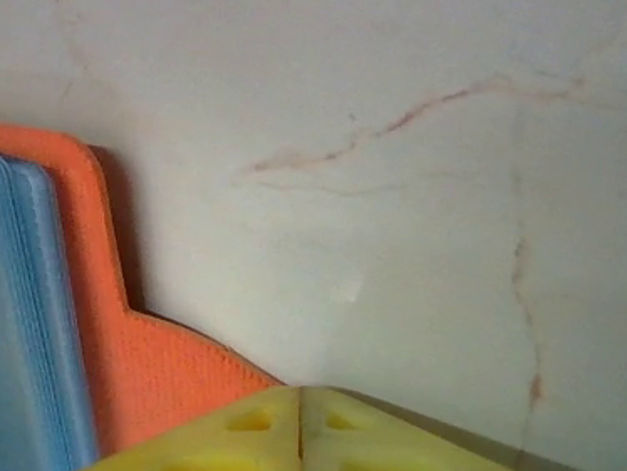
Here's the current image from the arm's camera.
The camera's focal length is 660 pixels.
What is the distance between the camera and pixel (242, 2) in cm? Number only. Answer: 8.1
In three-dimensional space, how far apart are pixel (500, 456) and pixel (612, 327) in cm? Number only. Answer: 2.3
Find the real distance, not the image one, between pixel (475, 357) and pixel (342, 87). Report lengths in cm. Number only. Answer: 3.6
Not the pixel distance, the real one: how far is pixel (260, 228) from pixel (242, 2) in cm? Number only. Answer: 3.1
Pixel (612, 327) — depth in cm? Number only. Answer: 7.0
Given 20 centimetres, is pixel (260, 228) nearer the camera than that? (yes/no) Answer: yes
